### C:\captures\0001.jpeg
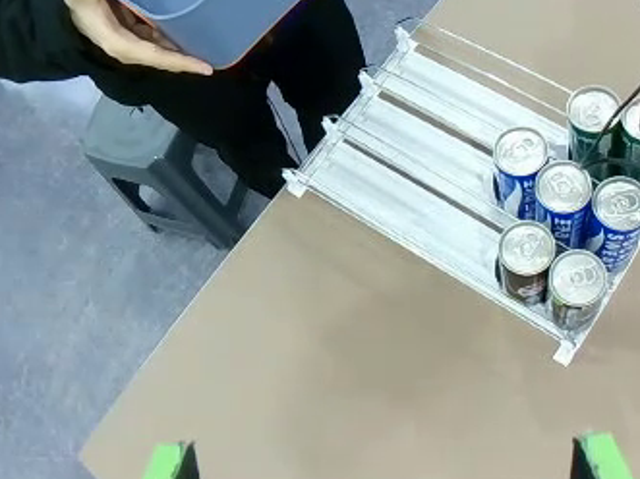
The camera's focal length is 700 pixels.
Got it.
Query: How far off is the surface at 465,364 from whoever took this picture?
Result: 70.2 centimetres
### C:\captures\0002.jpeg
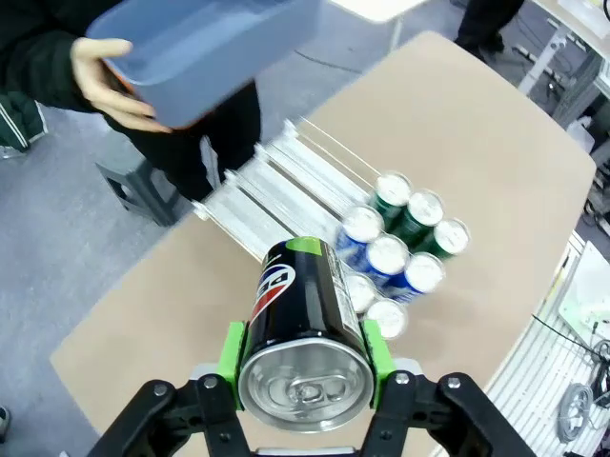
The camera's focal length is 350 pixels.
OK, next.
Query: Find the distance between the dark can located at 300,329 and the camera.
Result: 11.2 centimetres
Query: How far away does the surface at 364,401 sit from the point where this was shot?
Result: 11.1 centimetres
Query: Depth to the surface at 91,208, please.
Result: 155.4 centimetres
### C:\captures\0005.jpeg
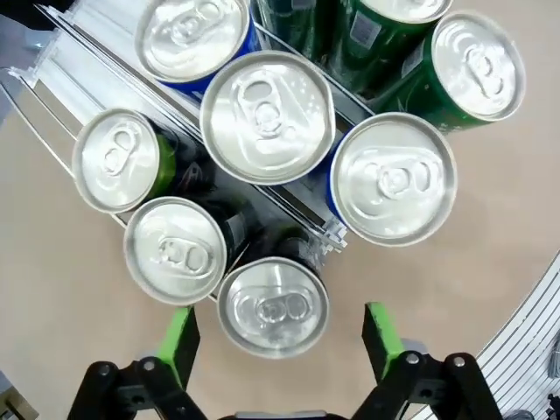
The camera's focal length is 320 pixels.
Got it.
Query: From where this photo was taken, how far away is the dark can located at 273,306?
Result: 14.2 centimetres
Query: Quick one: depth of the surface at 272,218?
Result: 25.8 centimetres
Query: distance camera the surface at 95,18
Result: 24.3 centimetres
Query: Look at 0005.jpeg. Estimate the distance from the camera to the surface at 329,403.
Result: 28.5 centimetres
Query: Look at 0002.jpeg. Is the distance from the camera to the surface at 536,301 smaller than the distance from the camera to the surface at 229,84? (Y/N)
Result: N
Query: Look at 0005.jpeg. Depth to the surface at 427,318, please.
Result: 26.9 centimetres
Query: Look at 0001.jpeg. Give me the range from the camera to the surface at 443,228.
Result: 75.2 centimetres
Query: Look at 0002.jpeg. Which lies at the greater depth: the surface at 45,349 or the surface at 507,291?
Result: the surface at 45,349
